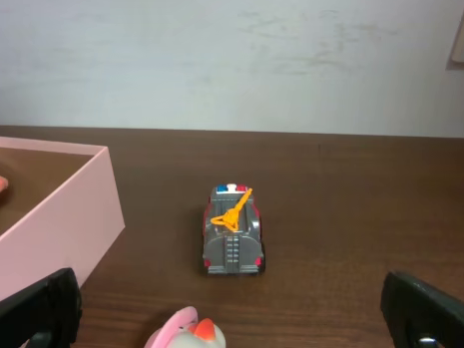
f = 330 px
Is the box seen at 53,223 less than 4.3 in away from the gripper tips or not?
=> No
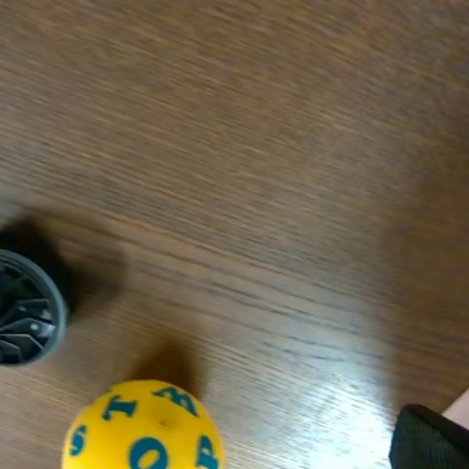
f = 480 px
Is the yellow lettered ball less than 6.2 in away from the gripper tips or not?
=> Yes
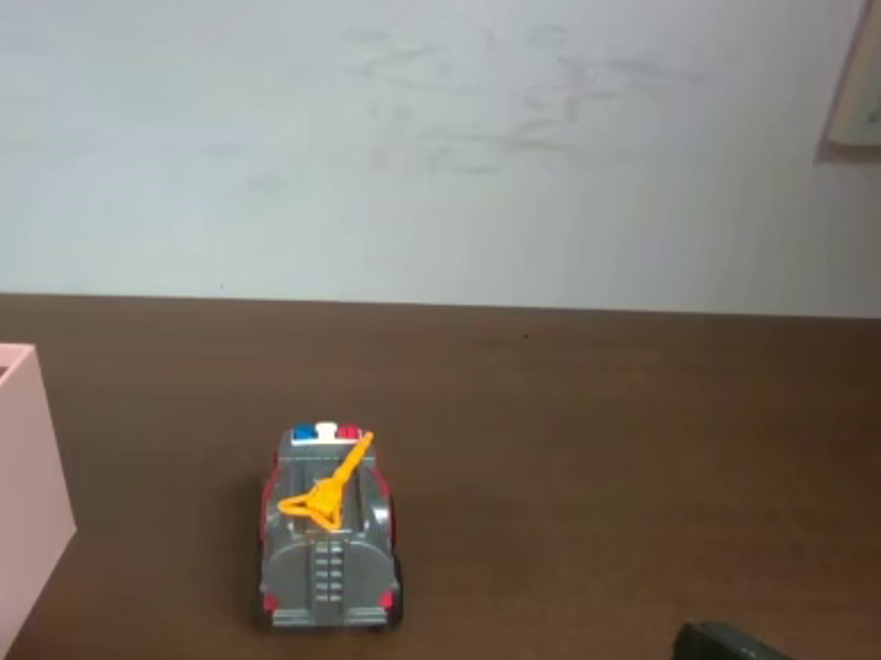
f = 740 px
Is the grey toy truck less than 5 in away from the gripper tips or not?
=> No
